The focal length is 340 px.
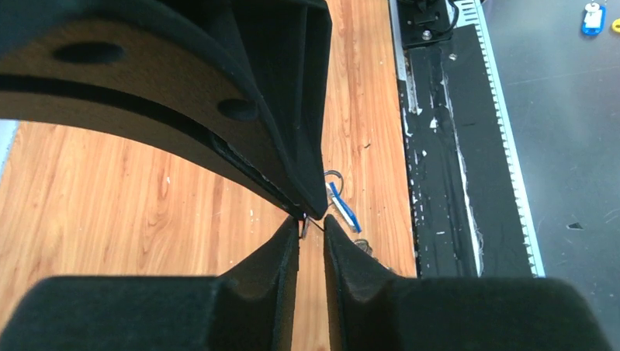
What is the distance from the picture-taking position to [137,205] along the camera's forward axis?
1.682ft

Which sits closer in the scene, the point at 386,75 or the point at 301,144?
the point at 301,144

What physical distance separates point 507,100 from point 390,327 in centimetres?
47.9

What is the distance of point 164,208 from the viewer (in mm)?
500

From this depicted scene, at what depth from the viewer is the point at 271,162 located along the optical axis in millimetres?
94

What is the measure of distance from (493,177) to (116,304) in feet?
1.445

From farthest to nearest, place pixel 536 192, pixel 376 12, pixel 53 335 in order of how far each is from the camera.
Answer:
1. pixel 376 12
2. pixel 536 192
3. pixel 53 335

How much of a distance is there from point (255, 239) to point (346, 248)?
36.2 centimetres

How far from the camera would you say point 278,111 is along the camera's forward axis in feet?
0.346

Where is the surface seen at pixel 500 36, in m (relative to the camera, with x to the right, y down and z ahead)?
(0.267, -0.194, 0.464)

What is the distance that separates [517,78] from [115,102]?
499mm

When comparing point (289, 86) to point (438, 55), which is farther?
point (438, 55)

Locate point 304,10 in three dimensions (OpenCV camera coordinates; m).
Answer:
(-0.002, -0.047, 0.095)

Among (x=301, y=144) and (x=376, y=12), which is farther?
(x=376, y=12)

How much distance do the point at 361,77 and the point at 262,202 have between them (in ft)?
0.764

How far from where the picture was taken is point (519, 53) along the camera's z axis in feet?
1.470

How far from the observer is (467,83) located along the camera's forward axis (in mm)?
450

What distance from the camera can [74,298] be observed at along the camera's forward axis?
3.3 centimetres

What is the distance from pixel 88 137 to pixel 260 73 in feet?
2.022

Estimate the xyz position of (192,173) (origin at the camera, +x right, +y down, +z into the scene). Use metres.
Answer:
(-0.179, -0.003, 0.509)

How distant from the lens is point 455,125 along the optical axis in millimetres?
435

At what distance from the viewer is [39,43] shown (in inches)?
1.69

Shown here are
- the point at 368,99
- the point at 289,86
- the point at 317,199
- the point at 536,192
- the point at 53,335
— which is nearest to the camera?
the point at 53,335
